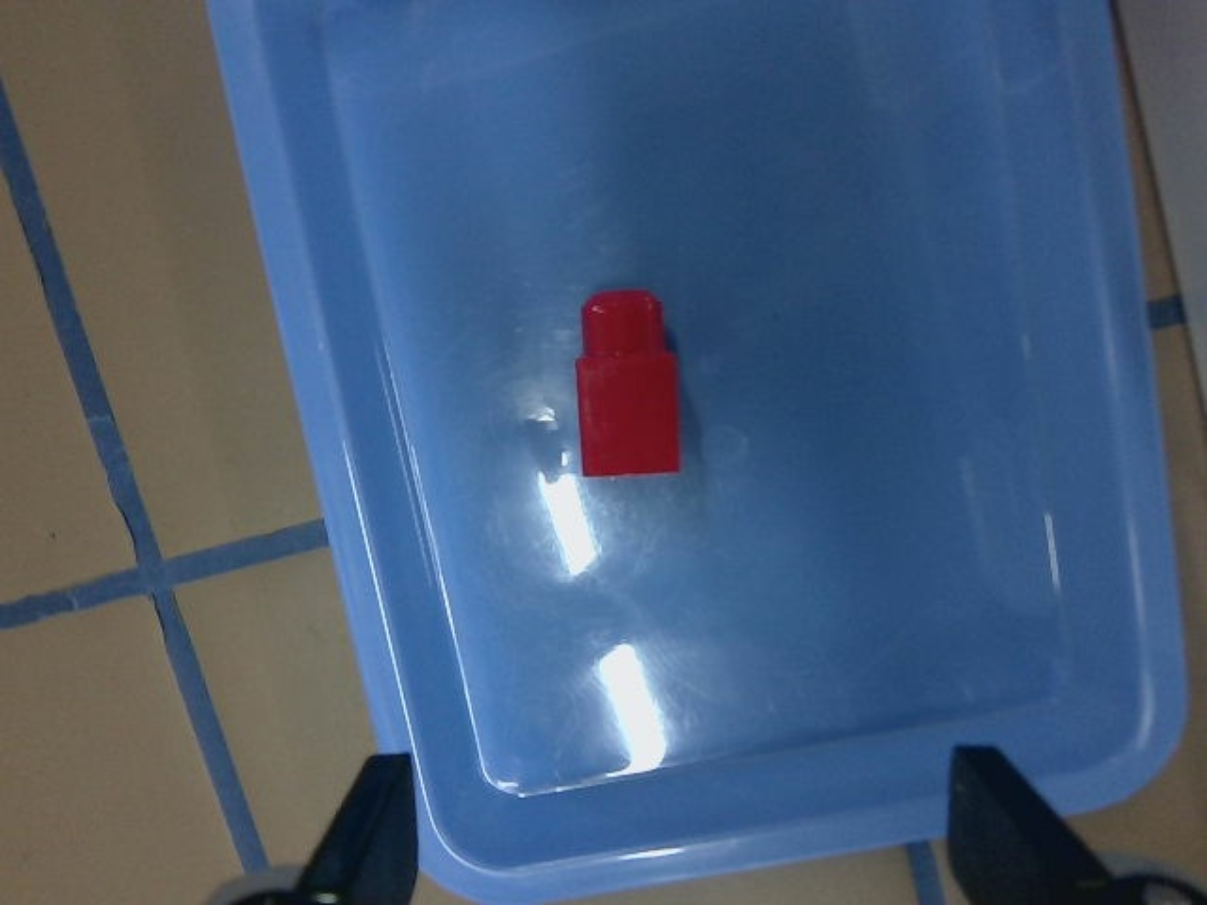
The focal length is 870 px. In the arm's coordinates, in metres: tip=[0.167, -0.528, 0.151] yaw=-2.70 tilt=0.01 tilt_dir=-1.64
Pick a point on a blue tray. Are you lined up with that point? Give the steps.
Blue tray: pixel (723, 664)
Going straight down, the gripper lands at: (645, 573)
Error right in the picture ≈ 0.027 m
Error up in the picture ≈ -0.034 m
Picture right, in the arm's axes = (cos(yaw), sin(yaw)) = (cos(-2.70), sin(-2.70)) = (-0.904, -0.427)
Picture up, in the arm's axes = (-sin(yaw), cos(yaw)) = (0.427, -0.904)
Move = error right × picture right + error up × picture up = 0.027 × (-0.904, -0.427) + (-0.034) × (0.427, -0.904) = (-0.039, 0.019) m
Target = tip + move = (0.167, -0.528) + (-0.039, 0.019) = (0.128, -0.509) m
Length of the move = √((-0.039)² + 0.019²) = 0.043 m
Lined up (within 0.02 m)? 0.043 ≥ 0.02, so no
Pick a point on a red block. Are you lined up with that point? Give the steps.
Red block: pixel (627, 366)
Going straight down, the gripper lands at: (645, 573)
Error right in the picture ≈ -0.007 m
Error up in the picture ≈ 0.073 m
Picture right, in the arm's axes = (cos(yaw), sin(yaw)) = (cos(-2.70), sin(-2.70)) = (-0.904, -0.427)
Picture up, in the arm's axes = (-sin(yaw), cos(yaw)) = (0.427, -0.904)
Move = error right × picture right + error up × picture up = -0.007 × (-0.904, -0.427) + 0.073 × (0.427, -0.904) = (0.037, -0.063) m
Target = tip + move = (0.167, -0.528) + (0.037, -0.063) = (0.204, -0.591) m
Length of the move = √(0.037² + (-0.063)²) = 0.073 m
Lined up (within 0.02 m)? 0.073 ≥ 0.02, so no
